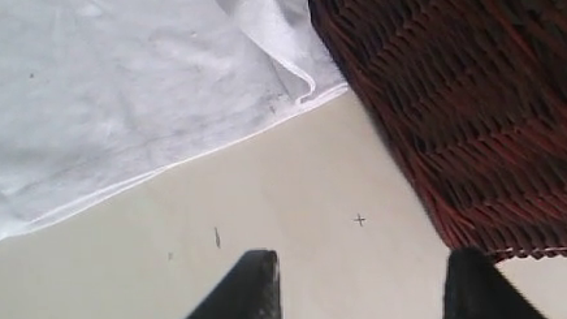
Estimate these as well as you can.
Looking down the gripper's axis, how far ahead of the tips is the cloth seen at 117,51, in cm? Round it. Just the number.
33
Looking down the gripper's axis, how far ahead of the tips is the basket seen at 522,7, in cm? Round it. Just the number.
20
Figure out whether the basket seen at 522,7 lies left or right of the hand.
right
The basket seen at 522,7: does the gripper go up or down in its camera picture to point straight at it?
up
